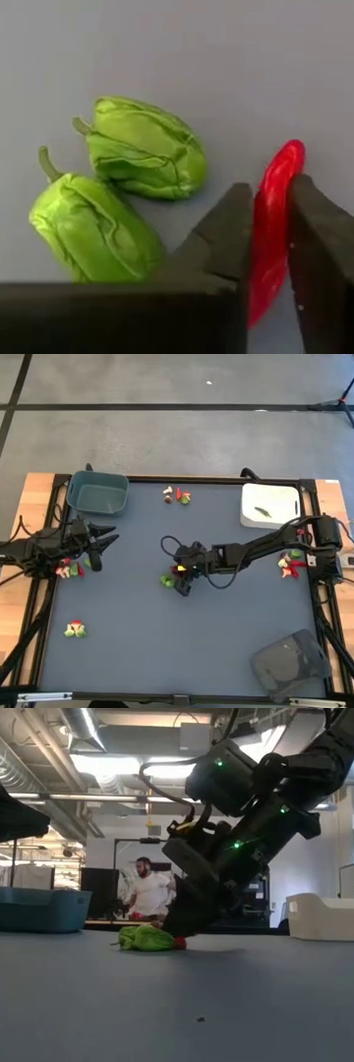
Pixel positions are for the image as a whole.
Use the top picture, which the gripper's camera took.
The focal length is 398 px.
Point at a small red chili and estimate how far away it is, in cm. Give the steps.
Location: (277, 178)
Edge pixels: (257, 323), (285, 141)
Size in pixels = sqrt((285 - 257)^2 + (323 - 141)^2) = 184 px
Physical size: about 4.5 cm
Depth = focal length * physical size / size in pixels = 398 * 4.5 / 184 = 9.7 cm
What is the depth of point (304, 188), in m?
0.096
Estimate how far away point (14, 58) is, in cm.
13.4
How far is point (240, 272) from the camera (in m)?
0.061
